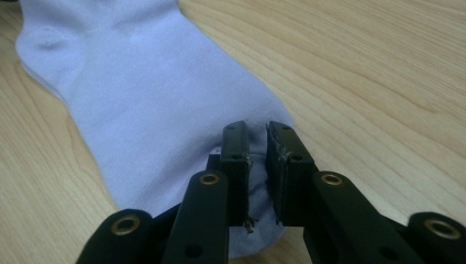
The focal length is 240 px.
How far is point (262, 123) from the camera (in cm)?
10.1
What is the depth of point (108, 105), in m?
0.112
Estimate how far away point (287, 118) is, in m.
0.118
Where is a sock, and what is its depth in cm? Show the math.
Location: (153, 89)
Edge pixels: (101, 171), (217, 46)
Size in the image = √((217 - 101)² + (171 - 46)²) = 171 px
Real size ≈ 8.3 cm
Distance = focal length × real size / size in the image = 240 × 8.3 / 171 = 11.6 cm
